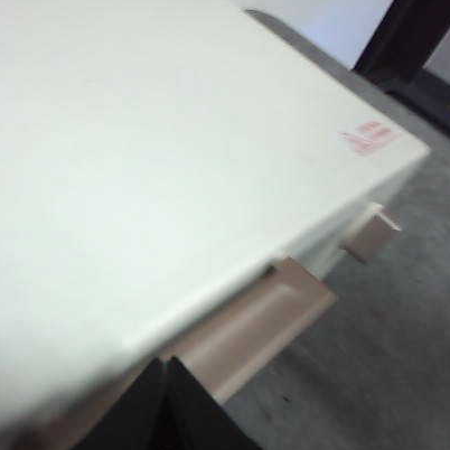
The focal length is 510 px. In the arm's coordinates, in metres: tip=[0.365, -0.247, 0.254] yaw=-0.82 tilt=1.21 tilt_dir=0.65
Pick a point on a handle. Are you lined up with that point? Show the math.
Handle: pixel (260, 328)
Spot straight below the gripper: (152, 411)
Gap right in the image ~ 0.042 m
Gap up in the image ~ 0.046 m
Image right, in the arm's axes = (cos(yaw), sin(yaw)) = (cos(-0.82), sin(-0.82)) = (0.682, -0.731)
Image up, in the arm's axes = (-sin(yaw), cos(yaw)) = (0.731, 0.682)
Move = gap right * image right + gap up * image up = 0.042 * (0.682, -0.731) + 0.046 * (0.731, 0.682) = (0.062, 0.001) m
New position = tip + move = (0.365, -0.247) + (0.062, 0.001) = (0.427, -0.246) m
Length of the move = sqrt(0.062**2 + 0.001**2) = 0.062 m
Lined up (within 0.02 m)? 0.062 >= 0.02, so no
